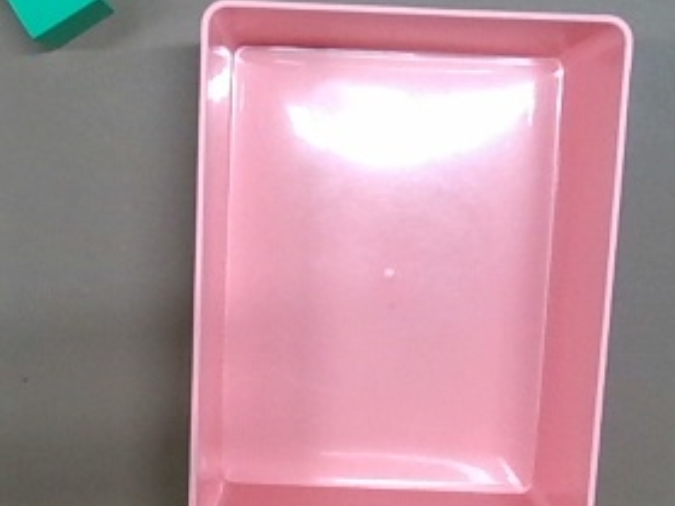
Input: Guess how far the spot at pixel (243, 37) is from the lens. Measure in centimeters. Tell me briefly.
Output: Roughly 60.2 centimetres from the viewpoint.
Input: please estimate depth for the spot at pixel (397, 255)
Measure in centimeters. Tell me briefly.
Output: Maybe 64.0 centimetres.
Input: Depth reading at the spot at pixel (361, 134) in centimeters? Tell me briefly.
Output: The depth is 63.3 centimetres.
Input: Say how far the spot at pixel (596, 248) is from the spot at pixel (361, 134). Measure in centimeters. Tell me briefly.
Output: approx 16.9 centimetres
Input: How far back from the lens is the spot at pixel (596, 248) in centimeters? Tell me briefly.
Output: 58.4 centimetres, roughly.
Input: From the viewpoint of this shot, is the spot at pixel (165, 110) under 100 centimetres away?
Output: Yes
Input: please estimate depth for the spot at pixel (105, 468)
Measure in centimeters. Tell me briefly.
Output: Roughly 64.7 centimetres from the viewpoint.
